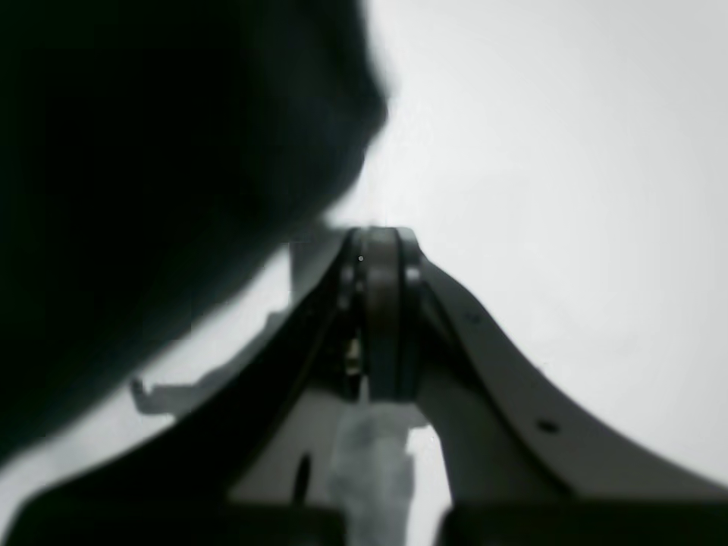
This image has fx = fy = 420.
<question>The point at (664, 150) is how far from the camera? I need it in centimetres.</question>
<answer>18.2 centimetres</answer>
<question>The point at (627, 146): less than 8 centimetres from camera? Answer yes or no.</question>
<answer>no</answer>
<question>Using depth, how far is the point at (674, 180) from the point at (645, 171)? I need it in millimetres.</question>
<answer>16 millimetres</answer>
